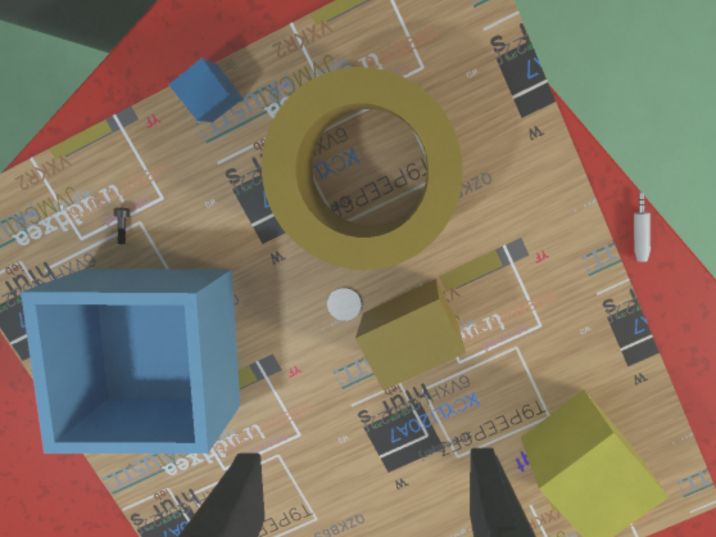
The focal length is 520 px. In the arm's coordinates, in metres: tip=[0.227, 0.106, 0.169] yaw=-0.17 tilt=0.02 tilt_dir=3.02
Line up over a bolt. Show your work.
Bolt: at (122, 222)
Going straight down, the gripper lands at: (398, 265)
Offset right in the picture ≈ -0.181 m
Offset up in the picture ≈ 0.032 m
Picture right, in the arm's axes = (cos(yaw), sin(yaw)) = (cos(-0.17), sin(-0.17)) = (0.986, -0.169)
Picture up, in the arm's axes = (-sin(yaw), cos(yaw)) = (0.169, 0.986)
Move = offset right * picture right + offset up * picture up = -0.181 * (0.986, -0.169) + 0.032 * (0.169, 0.986) = (-0.173, 0.062) m
Target = tip + move = (0.227, 0.106) + (-0.173, 0.062) = (0.054, 0.168) m
Length of the move = sqrt((-0.173)^2 + 0.062^2) = 0.184 m
Lined up to begin with (within 0.02 m)? 0.184 >= 0.02, so no
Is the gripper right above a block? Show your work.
Block: at (409, 334)
Going straight down, the gripper lands at: (398, 265)
Offset right in the picture ≈ 0.008 m
Offset up in the picture ≈ -0.031 m
Picture right, in the arm's axes = (cos(yaw), sin(yaw)) = (cos(-0.17), sin(-0.17)) = (0.986, -0.169)
Picture up, in the arm's axes = (-sin(yaw), cos(yaw)) = (0.169, 0.986)
Move = offset right * picture right + offset up * picture up = 0.008 * (0.986, -0.169) + (-0.031) * (0.169, 0.986) = (0.003, -0.032) m
Target = tip + move = (0.227, 0.106) + (0.003, -0.032) = (0.230, 0.074) m
Length of the move = sqrt(0.003^2 + (-0.032)^2) = 0.032 m
Lined up (within 0.02 m)? 0.032 >= 0.02, so no
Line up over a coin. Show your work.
Coin: at (344, 303)
Going straight down, the gripper lands at: (398, 265)
Offset right in the picture ≈ -0.037 m
Offset up in the picture ≈ -0.026 m
Picture right, in the arm's axes = (cos(yaw), sin(yaw)) = (cos(-0.17), sin(-0.17)) = (0.986, -0.169)
Picture up, in the arm's axes = (-sin(yaw), cos(yaw)) = (0.169, 0.986)
Move = offset right * picture right + offset up * picture up = -0.037 * (0.986, -0.169) + (-0.026) * (0.169, 0.986) = (-0.041, -0.019) m
Target = tip + move = (0.227, 0.106) + (-0.041, -0.019) = (0.186, 0.087) m
Length of the move = sqrt((-0.041)^2 + (-0.019)^2) = 0.045 m
Lined up to begin with (within 0.02 m)? 0.045 >= 0.02, so no
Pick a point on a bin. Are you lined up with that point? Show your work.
Bin: at (134, 360)
Going straight down, the gripper lands at: (398, 265)
Offset right in the picture ≈ -0.185 m
Offset up in the picture ≈ -0.066 m
Picture right, in the arm's axes = (cos(yaw), sin(yaw)) = (cos(-0.17), sin(-0.17)) = (0.986, -0.169)
Picture up, in the arm's axes = (-sin(yaw), cos(yaw)) = (0.169, 0.986)
Move = offset right * picture right + offset up * picture up = -0.185 * (0.986, -0.169) + (-0.066) * (0.169, 0.986) = (-0.194, -0.034) m
Target = tip + move = (0.227, 0.106) + (-0.194, -0.034) = (0.033, 0.072) m
Length of the move = sqrt((-0.194)^2 + (-0.034)^2) = 0.197 m
Lined up (within 0.02 m)? 0.197 >= 0.02, so no
